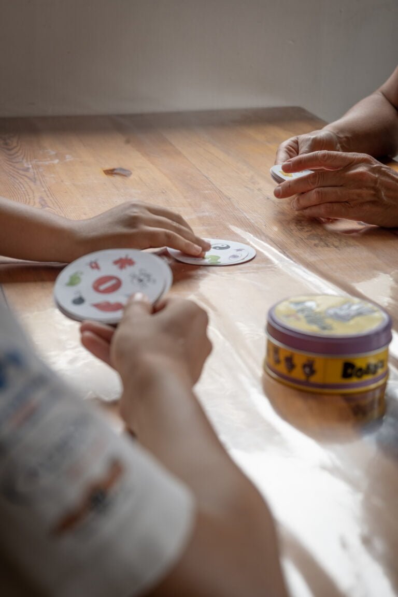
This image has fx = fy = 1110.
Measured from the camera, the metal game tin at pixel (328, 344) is 0.818 meters away.
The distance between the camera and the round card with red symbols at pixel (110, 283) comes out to 0.870 meters.
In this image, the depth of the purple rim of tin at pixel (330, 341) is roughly 0.817 meters.
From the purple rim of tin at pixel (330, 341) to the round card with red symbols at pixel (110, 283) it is 0.180 meters.
